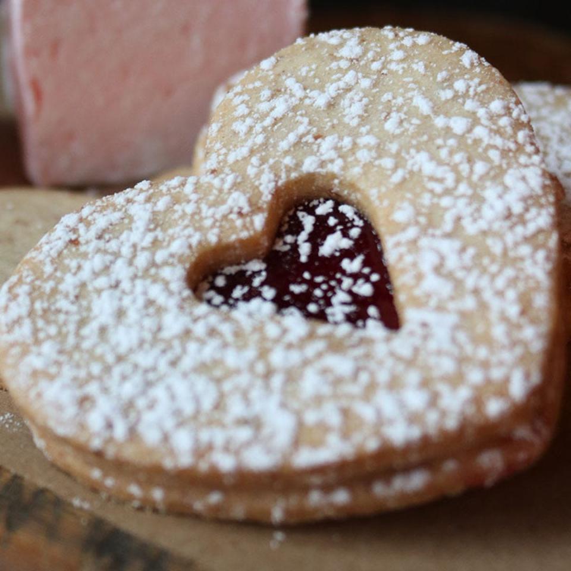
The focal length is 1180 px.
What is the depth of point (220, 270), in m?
0.143
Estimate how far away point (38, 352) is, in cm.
13.4
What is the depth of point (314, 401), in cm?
12.6
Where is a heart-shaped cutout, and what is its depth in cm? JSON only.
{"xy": [314, 270], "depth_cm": 14.0}
